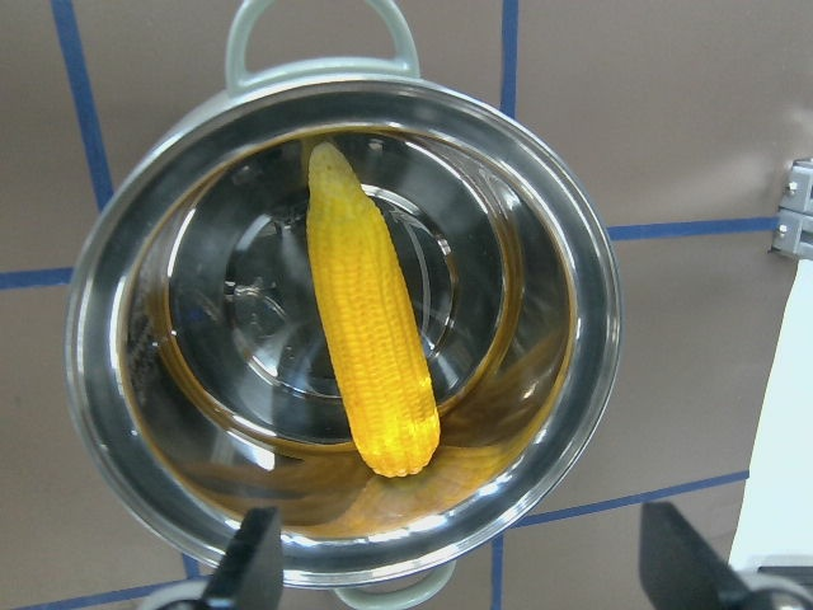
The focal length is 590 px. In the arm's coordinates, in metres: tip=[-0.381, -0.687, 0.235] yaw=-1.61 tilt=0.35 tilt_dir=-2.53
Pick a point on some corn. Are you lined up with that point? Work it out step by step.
Corn: pixel (362, 298)
Spot straight below the gripper: (371, 319)
Error right in the picture ≈ -0.004 m
Error up in the picture ≈ 0.012 m
Picture right, in the arm's axes = (cos(yaw), sin(yaw)) = (cos(-1.61), sin(-1.61)) = (-0.039, -0.999)
Picture up, in the arm's axes = (-sin(yaw), cos(yaw)) = (0.999, -0.039)
Move = error right * picture right + error up * picture up = -0.004 * (-0.039, -0.999) + 0.012 * (0.999, -0.039) = (0.012, 0.004) m
Target = tip + move = (-0.381, -0.687) + (0.012, 0.004) = (-0.369, -0.683) m
Distance to move = sqrt(0.012^2 + 0.004^2) = 0.013 m
Lined up (within 0.02 m)? 0.013 < 0.02, so yes
